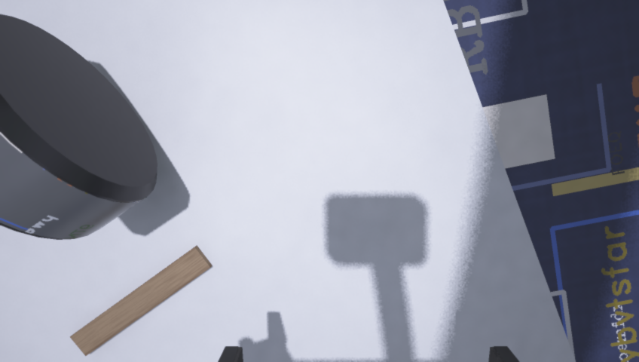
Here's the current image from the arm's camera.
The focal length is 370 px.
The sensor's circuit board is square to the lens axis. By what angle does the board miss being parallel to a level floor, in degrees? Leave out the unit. 6
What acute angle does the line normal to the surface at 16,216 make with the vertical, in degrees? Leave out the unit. 44
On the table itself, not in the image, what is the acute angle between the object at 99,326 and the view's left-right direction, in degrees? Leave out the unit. 36
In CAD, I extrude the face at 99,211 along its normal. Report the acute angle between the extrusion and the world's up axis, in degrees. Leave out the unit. 70
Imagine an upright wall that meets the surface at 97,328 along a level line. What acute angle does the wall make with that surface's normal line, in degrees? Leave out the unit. 0
